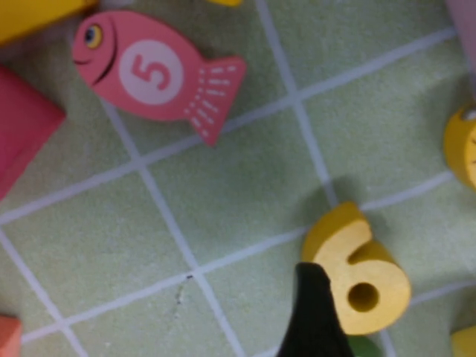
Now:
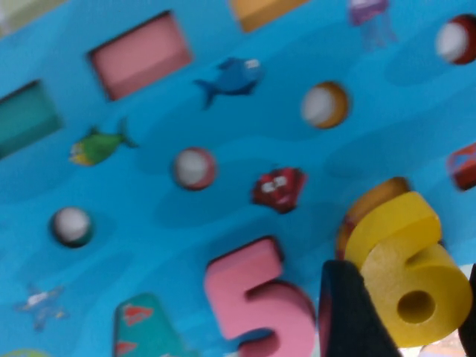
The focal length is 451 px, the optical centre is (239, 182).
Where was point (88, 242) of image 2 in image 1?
out of view
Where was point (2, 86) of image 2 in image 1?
out of view
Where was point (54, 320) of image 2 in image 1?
out of view
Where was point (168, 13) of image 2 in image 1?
out of view
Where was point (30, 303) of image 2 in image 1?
out of view
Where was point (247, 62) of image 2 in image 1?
out of view
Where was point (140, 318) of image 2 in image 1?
out of view
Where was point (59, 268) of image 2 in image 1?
out of view
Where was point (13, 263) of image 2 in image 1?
out of view
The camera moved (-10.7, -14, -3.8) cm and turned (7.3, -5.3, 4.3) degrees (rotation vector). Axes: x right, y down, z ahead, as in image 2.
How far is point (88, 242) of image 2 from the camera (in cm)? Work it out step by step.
Match in image 1: out of view, so can't triangulate
Estimated depth ≈ 12.6 cm
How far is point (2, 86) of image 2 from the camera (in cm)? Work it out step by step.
Match in image 1: out of view, so can't triangulate
Estimated depth ≈ 11.7 cm
